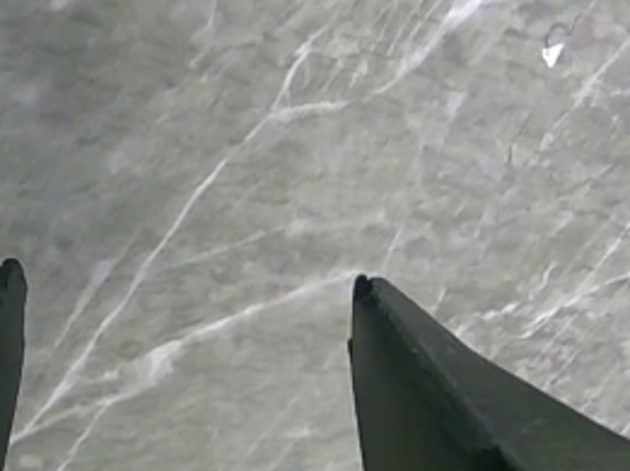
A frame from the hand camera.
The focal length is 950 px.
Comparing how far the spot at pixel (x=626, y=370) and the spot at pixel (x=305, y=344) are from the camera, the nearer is the spot at pixel (x=305, y=344).
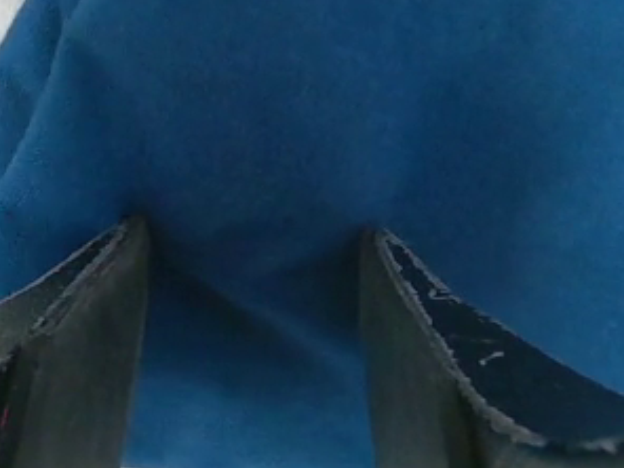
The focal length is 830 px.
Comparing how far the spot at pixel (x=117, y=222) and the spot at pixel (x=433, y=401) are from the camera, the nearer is the spot at pixel (x=433, y=401).
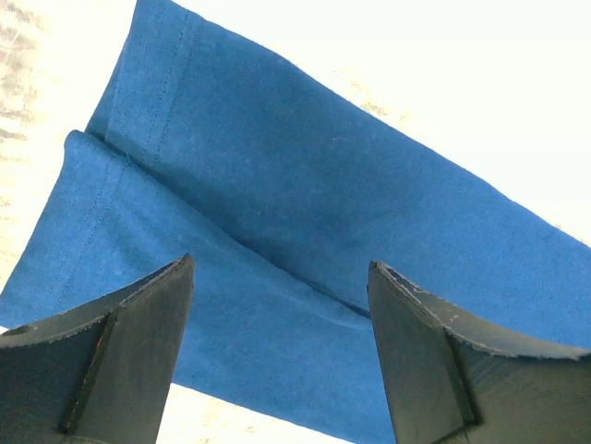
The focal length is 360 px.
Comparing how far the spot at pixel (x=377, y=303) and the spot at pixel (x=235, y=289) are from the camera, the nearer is the spot at pixel (x=377, y=303).
